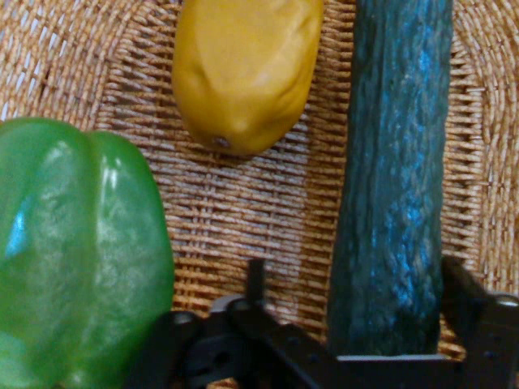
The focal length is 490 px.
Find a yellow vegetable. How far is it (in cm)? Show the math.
Location: (242, 69)
Opposite edges: (172, 77), (311, 77)
Apparent span = 311 − 172 = 139 px
Physical span ≈ 5.0 cm
Distance = focal length × physical span / apparent span = 490 × 5.0 / 139 = 17.6 cm
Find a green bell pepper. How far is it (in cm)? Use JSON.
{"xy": [76, 251], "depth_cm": 14.0}
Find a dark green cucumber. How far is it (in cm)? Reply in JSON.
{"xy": [396, 186], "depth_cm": 16.8}
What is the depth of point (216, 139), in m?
0.18
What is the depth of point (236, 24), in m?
0.17
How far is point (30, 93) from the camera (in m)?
0.20
